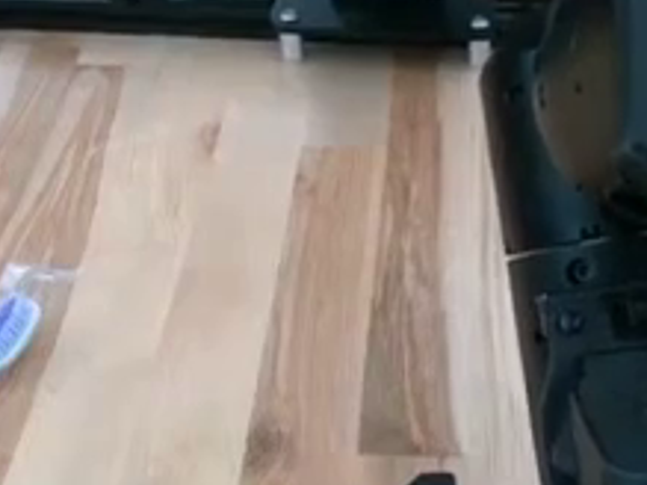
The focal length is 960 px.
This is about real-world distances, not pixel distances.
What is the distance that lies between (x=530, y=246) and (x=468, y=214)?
243 millimetres

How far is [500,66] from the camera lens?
0.237 m

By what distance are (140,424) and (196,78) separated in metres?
0.237

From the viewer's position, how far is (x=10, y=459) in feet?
1.250

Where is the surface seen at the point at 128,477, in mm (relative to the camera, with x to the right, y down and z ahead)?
(-72, 89, 371)

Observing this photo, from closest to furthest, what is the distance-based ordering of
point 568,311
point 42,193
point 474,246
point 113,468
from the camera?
point 568,311 < point 113,468 < point 474,246 < point 42,193

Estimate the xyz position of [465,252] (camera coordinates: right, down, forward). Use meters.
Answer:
(0.068, 0.005, 0.449)

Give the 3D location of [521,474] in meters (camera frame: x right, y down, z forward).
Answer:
(0.076, 0.089, 0.357)

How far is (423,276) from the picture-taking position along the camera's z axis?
43.9 centimetres

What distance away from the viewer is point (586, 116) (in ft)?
0.540

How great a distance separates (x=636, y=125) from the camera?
0.469 feet

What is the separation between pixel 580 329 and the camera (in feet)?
0.691

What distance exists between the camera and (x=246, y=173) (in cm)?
49.9

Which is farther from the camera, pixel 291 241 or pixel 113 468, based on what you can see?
pixel 291 241

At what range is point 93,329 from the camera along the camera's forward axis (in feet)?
1.402

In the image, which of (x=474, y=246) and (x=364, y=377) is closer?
(x=364, y=377)

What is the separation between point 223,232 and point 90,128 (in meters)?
0.109

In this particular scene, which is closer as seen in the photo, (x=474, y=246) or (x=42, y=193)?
(x=474, y=246)

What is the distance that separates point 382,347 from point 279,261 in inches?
2.78

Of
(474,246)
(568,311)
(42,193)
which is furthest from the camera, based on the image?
(42,193)

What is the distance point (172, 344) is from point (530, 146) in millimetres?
232

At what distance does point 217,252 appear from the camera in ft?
1.504

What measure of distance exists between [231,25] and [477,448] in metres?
0.315
